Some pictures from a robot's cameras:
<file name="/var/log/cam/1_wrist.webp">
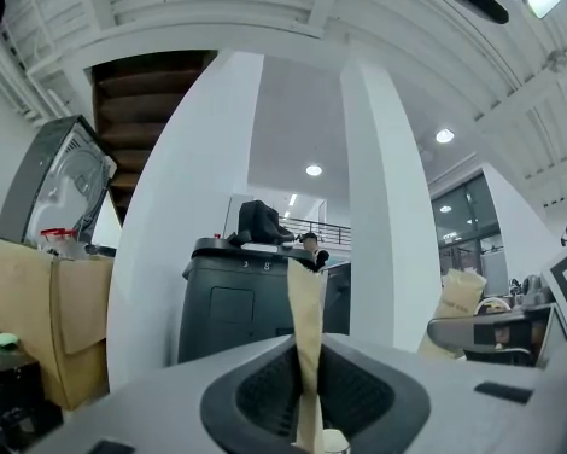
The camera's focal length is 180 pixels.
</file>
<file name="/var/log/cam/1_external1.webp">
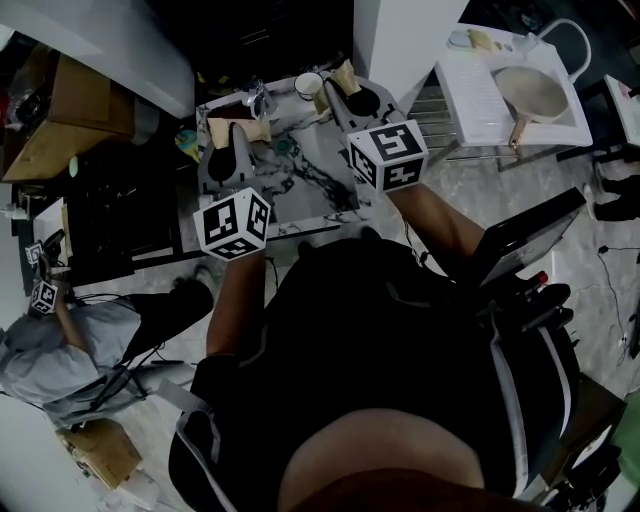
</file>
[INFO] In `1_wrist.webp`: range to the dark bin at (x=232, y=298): 0.61 m
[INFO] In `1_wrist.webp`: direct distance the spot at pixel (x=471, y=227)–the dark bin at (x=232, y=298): 6.67 m
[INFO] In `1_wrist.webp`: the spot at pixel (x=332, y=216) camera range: 6.74 m
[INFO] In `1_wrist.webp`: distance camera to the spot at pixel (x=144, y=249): 0.57 m
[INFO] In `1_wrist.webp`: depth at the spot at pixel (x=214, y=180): 1.34 m
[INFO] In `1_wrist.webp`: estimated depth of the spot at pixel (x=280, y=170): 5.92 m
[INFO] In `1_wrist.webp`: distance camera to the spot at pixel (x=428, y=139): 3.77 m
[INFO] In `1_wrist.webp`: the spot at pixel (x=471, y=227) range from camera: 3.83 m
